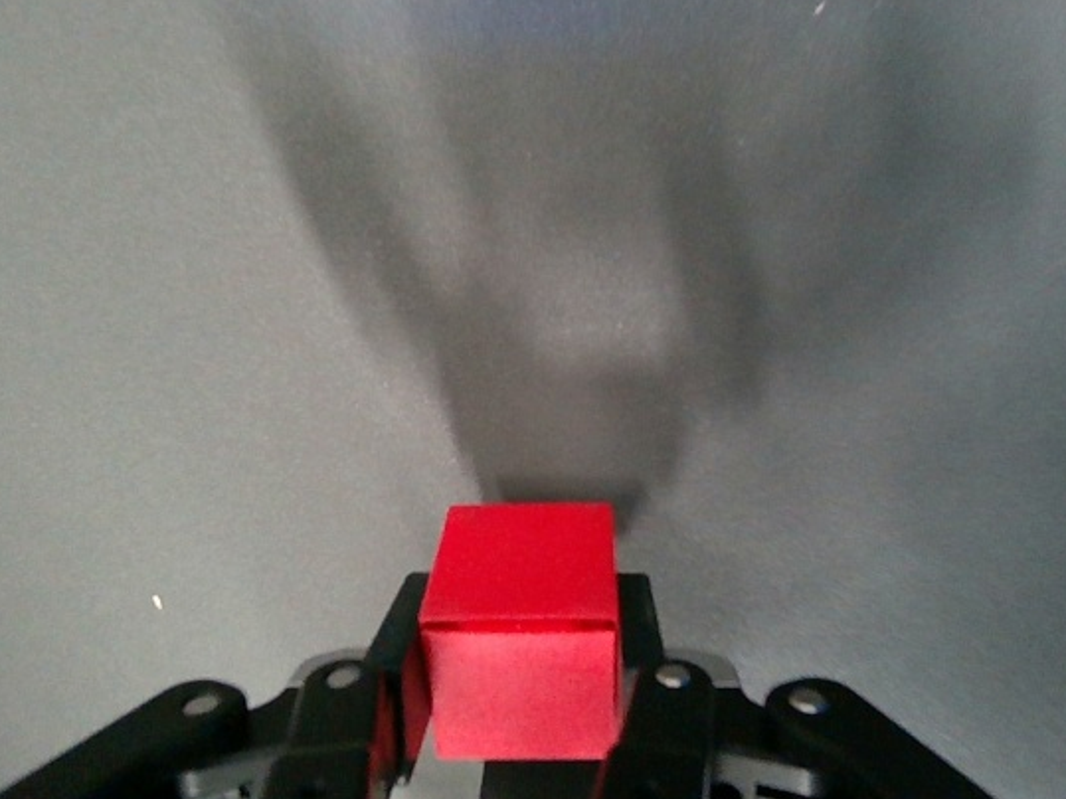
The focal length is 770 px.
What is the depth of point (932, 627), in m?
0.19
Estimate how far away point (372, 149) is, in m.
0.14
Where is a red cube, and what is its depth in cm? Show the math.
Pixel: (519, 614)
Edge pixels: (520, 505), (520, 758)
Apparent size = 758 - 505 = 253 px
True size ≈ 4.6 cm
Distance = focal length × true size / apparent size = 770 × 4.6 / 253 = 14.0 cm
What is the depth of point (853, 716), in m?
0.10
